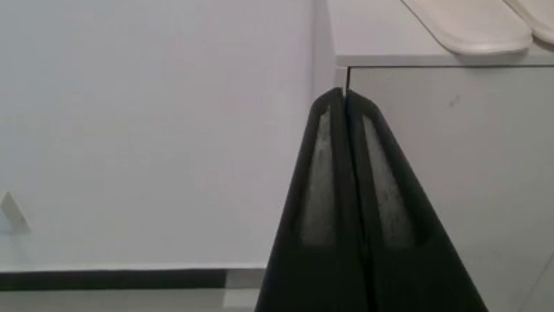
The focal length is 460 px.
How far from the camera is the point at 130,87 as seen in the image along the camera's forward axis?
56.1cm

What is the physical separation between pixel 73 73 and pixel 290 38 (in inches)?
10.17

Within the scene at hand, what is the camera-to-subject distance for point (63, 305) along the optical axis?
0.827m

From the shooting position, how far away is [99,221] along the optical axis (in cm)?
72.9

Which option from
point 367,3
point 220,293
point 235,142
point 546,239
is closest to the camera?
point 367,3

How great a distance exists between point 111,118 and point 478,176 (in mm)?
445

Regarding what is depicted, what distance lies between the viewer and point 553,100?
28.8 centimetres

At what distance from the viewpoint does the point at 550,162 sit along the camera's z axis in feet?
1.074

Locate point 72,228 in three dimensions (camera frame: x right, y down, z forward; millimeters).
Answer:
(-316, 111, 740)

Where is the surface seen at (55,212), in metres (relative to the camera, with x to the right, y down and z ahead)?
(-0.332, 0.084, 0.716)

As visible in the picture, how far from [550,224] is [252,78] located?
34.7cm

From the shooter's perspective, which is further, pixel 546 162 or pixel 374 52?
pixel 546 162

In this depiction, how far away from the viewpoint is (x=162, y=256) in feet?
2.591

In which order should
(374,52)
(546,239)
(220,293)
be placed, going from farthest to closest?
(220,293) > (546,239) > (374,52)

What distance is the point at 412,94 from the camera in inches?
11.08

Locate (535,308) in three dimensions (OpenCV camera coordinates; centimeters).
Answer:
(27.4, 16.2, 48.1)

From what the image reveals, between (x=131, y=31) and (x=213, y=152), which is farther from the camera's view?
(x=213, y=152)

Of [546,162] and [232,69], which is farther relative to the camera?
[232,69]

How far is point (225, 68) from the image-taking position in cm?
54.1

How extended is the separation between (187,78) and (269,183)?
20.1 cm

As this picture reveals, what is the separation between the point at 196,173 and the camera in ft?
2.155

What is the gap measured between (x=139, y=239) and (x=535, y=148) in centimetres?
61.4

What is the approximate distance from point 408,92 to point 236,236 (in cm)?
52.6
